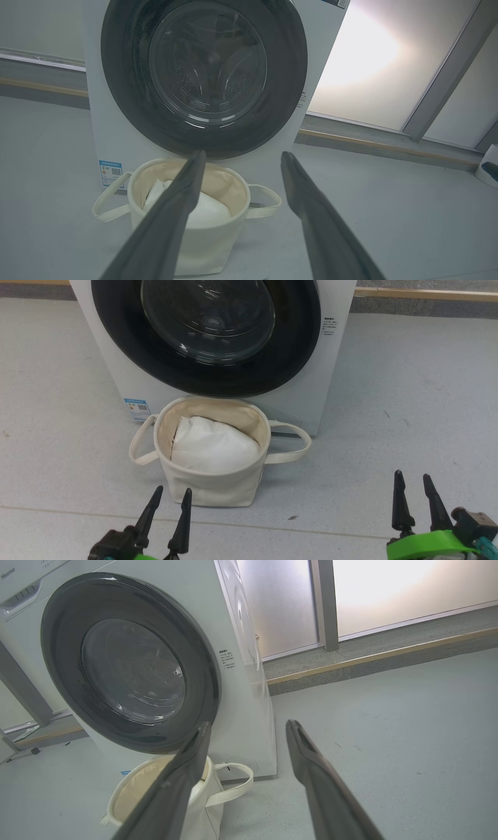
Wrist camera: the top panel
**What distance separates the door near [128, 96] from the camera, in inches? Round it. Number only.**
18

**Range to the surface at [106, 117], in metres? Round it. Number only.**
0.52

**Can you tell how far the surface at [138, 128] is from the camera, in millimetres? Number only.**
509

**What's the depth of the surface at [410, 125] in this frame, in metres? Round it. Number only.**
1.81

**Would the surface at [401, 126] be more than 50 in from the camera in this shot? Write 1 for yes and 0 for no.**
1

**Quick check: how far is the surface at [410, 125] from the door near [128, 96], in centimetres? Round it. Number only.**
230

